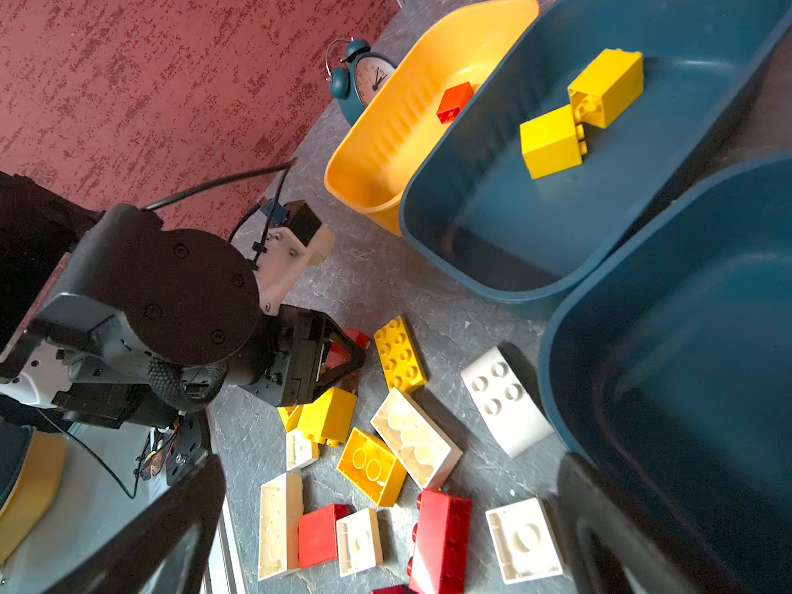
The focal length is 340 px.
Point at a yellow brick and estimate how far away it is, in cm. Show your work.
Location: (607, 86)
Edge pixels: (587, 66), (628, 106)
Apparent size = √((628 - 587)² + (106 - 66)²) = 57 px
True size ≈ 4.3 cm
Depth = focal length · true size / apparent size = 340 · 4.3 / 57 = 25.6 cm
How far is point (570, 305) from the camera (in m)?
0.172
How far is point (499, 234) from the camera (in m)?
0.292
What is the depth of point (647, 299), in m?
0.191
